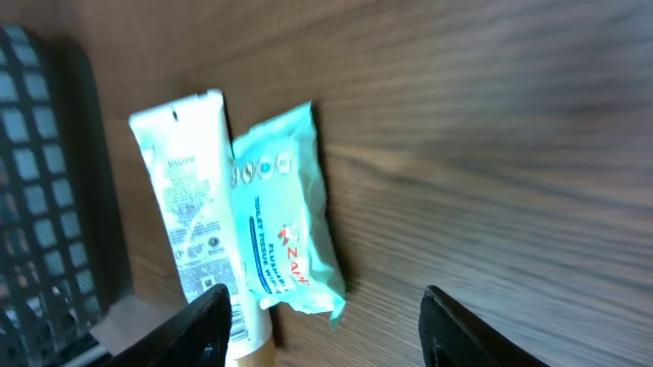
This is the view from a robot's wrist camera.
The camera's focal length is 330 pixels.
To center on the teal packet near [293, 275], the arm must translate left.
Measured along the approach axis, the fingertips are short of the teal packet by 7.6 centimetres.
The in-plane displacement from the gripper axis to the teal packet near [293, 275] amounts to 1.7 centimetres left and 5.4 centimetres down.
